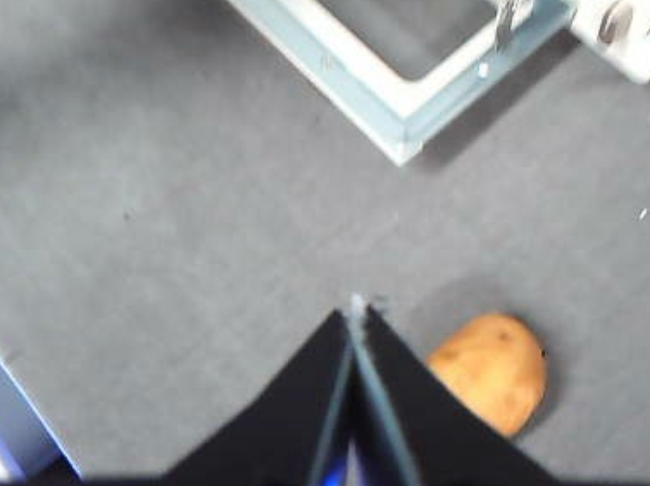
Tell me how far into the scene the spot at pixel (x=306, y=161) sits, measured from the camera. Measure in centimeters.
53.0 cm

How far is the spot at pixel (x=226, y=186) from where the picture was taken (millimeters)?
527 mm

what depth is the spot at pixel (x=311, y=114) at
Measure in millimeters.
540 mm

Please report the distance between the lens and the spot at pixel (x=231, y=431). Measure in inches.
3.6 in

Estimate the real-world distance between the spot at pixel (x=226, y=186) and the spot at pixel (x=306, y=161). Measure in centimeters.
5.6 cm

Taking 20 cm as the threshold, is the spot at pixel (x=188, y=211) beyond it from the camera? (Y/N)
Y

